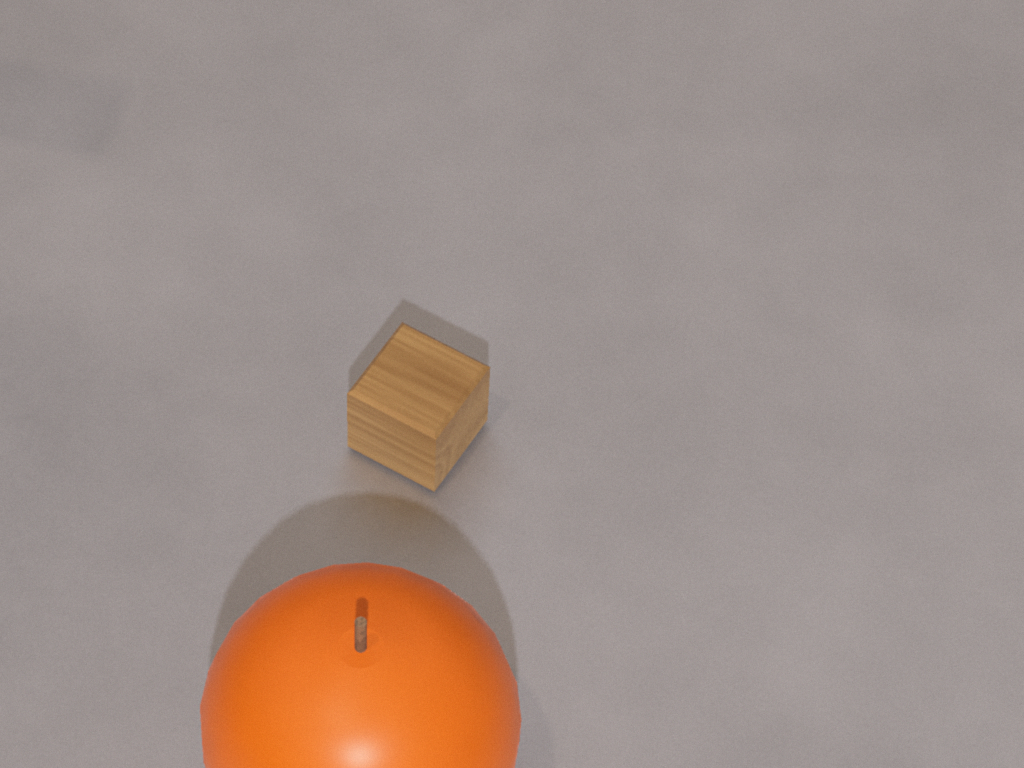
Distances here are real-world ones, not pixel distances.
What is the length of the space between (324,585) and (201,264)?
14.3cm

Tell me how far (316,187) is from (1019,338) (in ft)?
0.58

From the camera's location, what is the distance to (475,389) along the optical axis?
783 mm

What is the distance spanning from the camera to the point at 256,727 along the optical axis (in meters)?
0.69

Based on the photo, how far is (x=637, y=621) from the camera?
0.77 metres

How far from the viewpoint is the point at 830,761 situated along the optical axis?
0.76 meters

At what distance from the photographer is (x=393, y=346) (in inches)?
30.94

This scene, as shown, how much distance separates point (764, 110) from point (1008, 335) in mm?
89

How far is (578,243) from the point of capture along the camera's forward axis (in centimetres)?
83.5

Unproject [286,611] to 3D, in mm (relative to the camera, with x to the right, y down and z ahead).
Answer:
(-47, 47, 705)

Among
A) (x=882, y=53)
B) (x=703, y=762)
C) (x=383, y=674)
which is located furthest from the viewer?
(x=882, y=53)

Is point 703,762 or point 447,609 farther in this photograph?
point 703,762

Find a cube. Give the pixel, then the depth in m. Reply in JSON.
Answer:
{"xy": [418, 406], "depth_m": 0.776}

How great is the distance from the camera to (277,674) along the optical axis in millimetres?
695

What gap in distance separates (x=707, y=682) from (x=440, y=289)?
124 millimetres

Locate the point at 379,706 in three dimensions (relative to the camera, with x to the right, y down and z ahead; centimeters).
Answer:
(-2.7, 6.5, 68.9)

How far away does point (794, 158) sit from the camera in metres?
0.85

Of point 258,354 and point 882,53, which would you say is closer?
point 258,354
